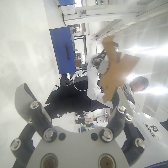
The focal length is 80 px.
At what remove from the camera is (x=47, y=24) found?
1.619 ft

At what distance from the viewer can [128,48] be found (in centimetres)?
554.5

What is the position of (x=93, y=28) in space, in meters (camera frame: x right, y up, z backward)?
(0.878, 4.835, -6.586)

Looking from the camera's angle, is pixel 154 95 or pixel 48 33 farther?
pixel 154 95

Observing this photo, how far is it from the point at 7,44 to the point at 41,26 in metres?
0.322

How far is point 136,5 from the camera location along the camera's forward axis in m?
4.217

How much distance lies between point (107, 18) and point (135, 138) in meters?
6.820

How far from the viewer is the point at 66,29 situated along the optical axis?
629 millimetres

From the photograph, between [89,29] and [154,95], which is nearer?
[154,95]

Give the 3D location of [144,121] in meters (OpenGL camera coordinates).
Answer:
(0.312, -0.196, -0.392)

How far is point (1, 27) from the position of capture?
0.162m

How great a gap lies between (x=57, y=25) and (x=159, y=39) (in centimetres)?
545.7

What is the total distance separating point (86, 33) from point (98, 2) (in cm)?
229.1

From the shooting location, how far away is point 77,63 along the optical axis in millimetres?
849

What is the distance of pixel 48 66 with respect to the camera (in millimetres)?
457

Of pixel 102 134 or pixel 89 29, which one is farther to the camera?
pixel 89 29

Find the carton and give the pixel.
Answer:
[115,68]

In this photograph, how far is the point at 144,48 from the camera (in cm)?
467.9
